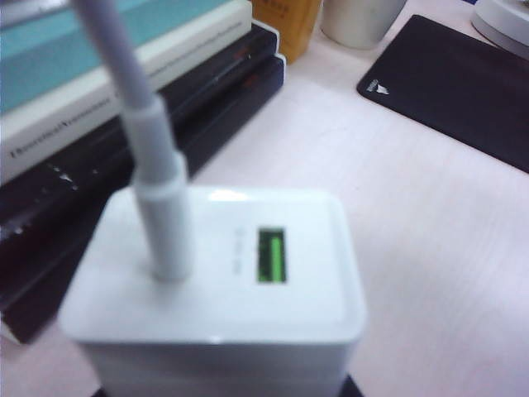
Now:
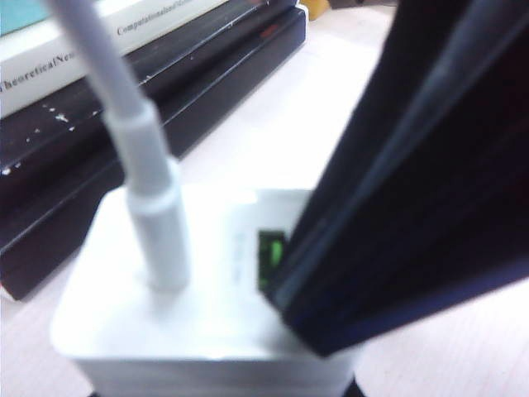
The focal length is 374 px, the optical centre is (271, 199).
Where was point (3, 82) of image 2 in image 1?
[16, 148]
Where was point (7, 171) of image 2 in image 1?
[19, 230]
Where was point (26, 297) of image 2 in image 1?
[31, 340]
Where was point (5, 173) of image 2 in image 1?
[17, 232]
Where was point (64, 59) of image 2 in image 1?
[68, 123]
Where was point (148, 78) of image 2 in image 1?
hidden
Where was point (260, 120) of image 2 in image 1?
[242, 164]
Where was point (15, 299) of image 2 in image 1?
[21, 343]
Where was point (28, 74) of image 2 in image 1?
[36, 140]
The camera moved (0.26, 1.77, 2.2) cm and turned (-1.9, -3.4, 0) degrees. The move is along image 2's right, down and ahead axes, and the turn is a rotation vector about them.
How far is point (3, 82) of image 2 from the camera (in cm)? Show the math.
In image 1: (16, 148)
Lens distortion: small
Corrected for the turn = (16, 148) rotated by (1.9, 3.4, 0) degrees = (46, 137)
Shift in y = 137 - 82 = 55 px
Pixels from centre = 137 - 199 = -62 px
Depth = (focal length * move down - pixels from centre * move ahead) / shift = (374 * 1.77 - (-62) * 2.2) / 55 = (661.98 - (-136.4)) / 55 = 798.38 / 55 = 14.5 cm
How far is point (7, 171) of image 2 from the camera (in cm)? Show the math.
In image 1: (19, 230)
Lens distortion: small
Corrected for the turn = (19, 230) rotated by (1.9, 3.4, 0) degrees = (51, 217)
Shift in y = 217 - 171 = 46 px
Pixels from centre = 217 - 199 = 18 px
Depth = (focal length * move down - pixels from centre * move ahead) / shift = (374 * 1.77 - 18 * 2.2) / 46 = (661.98 - 39.6) / 46 = 622.38 / 46 = 13.5 cm
